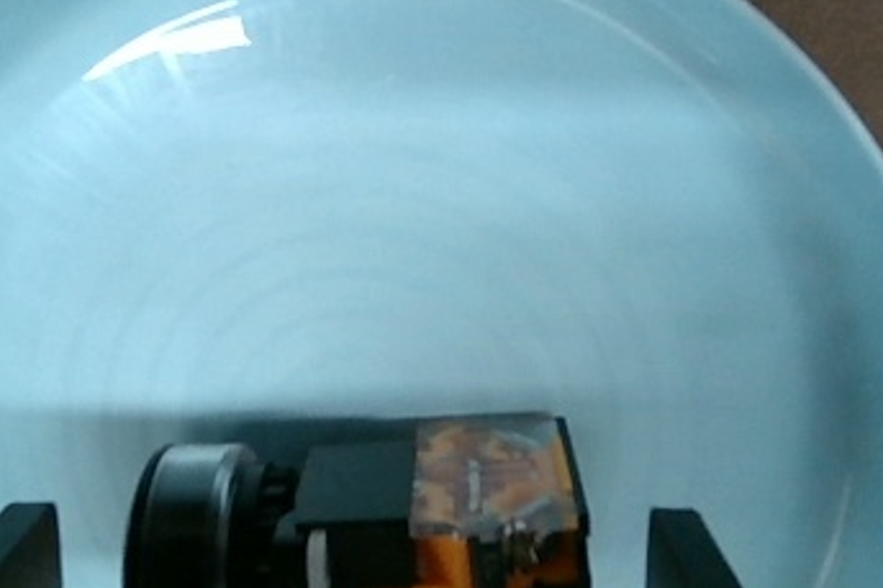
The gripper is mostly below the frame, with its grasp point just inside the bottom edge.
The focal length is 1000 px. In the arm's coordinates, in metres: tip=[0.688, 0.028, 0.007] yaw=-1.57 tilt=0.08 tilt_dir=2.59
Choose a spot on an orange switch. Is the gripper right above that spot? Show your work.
Orange switch: at (363, 568)
Spot straight below the gripper: (353, 561)
Error right in the image ≈ 0.004 m
Error up in the image ≈ 0.013 m
Image right, in the arm's axes = (cos(yaw), sin(yaw)) = (cos(-1.57), sin(-1.57)) = (0.001, -1.000)
Image up, in the arm's axes = (-sin(yaw), cos(yaw)) = (1.000, 0.001)
Move = error right · image right + error up · image up = 0.004 · (0.001, -1.000) + 0.013 · (1.000, 0.001) = (0.013, -0.004) m
New position = tip + move = (0.688, 0.028) + (0.013, -0.004) = (0.701, 0.024) m
Length of the move = √(0.013² + (-0.004)²) = 0.014 m
Lined up (within 0.02 m)? 0.014 < 0.02, so yes
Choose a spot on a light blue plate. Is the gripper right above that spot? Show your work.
Light blue plate: at (358, 150)
Spot straight below the gripper: (353, 561)
Error right in the image ≈ 0.002 m
Error up in the image ≈ 0.068 m
Image right, in the arm's axes = (cos(yaw), sin(yaw)) = (cos(-1.57), sin(-1.57)) = (0.001, -1.000)
Image up, in the arm's axes = (-sin(yaw), cos(yaw)) = (1.000, 0.001)
Move = error right · image right + error up · image up = 0.002 · (0.001, -1.000) + 0.068 · (1.000, 0.001) = (0.068, -0.002) m
New position = tip + move = (0.688, 0.028) + (0.068, -0.002) = (0.756, 0.026) m
Length of the move = √(0.068² + (-0.002)²) = 0.068 m
Lined up (within 0.02 m)? 0.068 ≥ 0.02, so no
